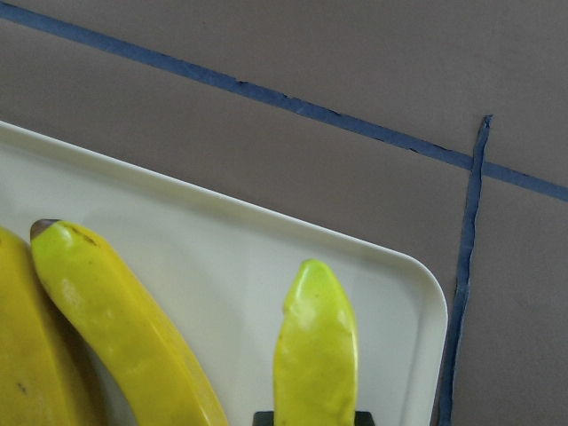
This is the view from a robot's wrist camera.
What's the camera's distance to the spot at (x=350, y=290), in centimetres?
23.8 centimetres
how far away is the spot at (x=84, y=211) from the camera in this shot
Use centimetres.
21.7 centimetres
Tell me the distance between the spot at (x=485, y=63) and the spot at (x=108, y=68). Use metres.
0.250 metres
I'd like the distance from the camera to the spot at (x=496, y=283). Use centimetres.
26.0 centimetres
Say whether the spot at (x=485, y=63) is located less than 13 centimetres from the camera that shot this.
no
